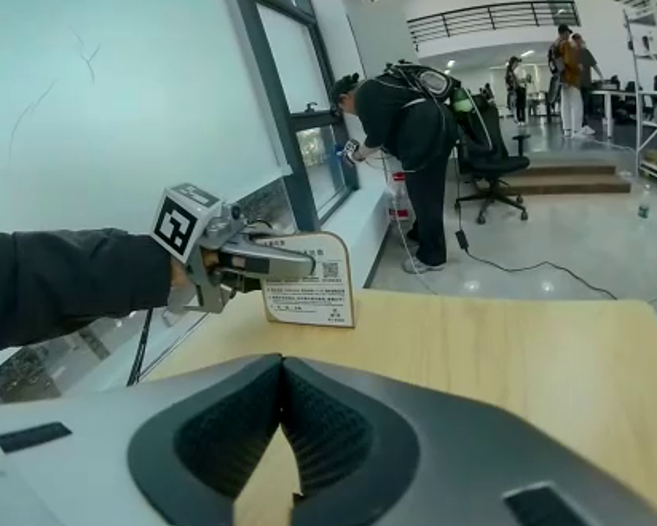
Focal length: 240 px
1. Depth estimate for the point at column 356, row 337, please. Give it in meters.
0.302 m.
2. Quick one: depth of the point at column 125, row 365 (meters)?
0.609 m.
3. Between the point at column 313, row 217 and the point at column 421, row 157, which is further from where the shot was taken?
The point at column 313, row 217.
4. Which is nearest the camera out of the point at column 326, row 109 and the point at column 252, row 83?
The point at column 252, row 83.
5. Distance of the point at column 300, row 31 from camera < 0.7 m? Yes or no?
No.
